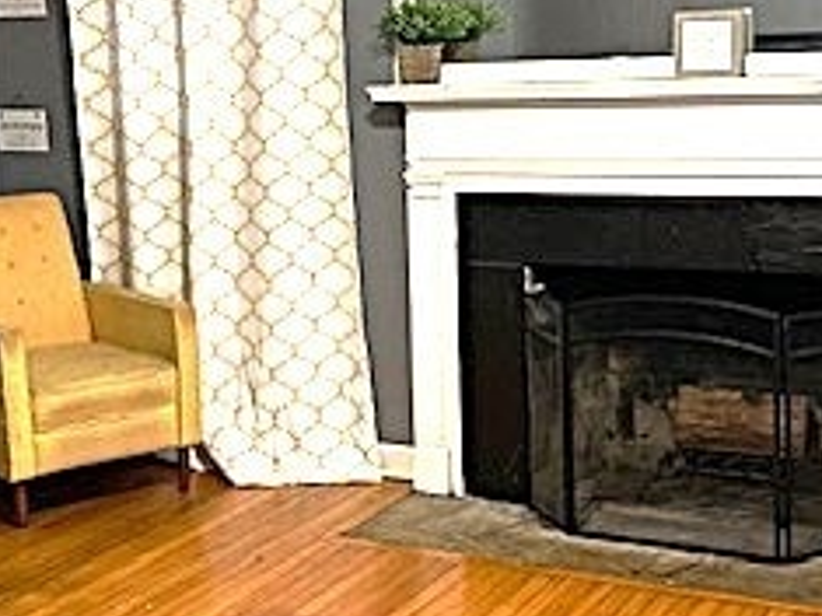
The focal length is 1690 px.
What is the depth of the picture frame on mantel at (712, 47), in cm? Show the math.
Opposite edges: (672, 42), (751, 42)
True size ~ 21.3 cm
Size in pixels = 751 - 672 = 79 px
Distance from the camera = focal length * true size / size in pixels = 1690 * 21.3 / 79 = 455.7 cm
